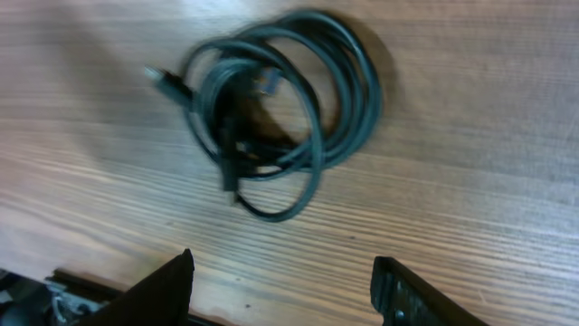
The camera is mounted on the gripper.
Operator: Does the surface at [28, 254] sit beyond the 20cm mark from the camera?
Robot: yes
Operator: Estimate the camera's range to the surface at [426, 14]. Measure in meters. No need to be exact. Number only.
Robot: 0.14
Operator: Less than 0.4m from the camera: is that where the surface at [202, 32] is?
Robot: yes
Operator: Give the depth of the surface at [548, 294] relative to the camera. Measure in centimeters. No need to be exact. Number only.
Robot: 20
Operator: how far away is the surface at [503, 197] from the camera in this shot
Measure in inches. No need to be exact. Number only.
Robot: 7
